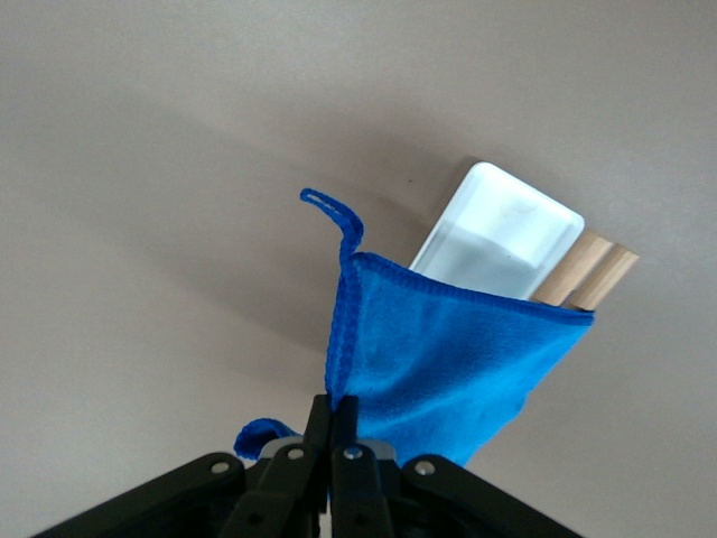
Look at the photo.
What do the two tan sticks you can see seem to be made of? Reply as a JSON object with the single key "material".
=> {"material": "wood"}
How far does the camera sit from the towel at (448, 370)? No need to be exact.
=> 23 cm
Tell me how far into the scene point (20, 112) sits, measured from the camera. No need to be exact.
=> 32 cm
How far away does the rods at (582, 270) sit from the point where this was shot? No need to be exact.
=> 27 cm
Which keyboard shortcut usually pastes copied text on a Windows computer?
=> Ctrl+V
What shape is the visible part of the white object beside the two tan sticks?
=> Rectangular with rounded corners
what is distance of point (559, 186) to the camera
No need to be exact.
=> 35 cm
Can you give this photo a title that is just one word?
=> Bundle
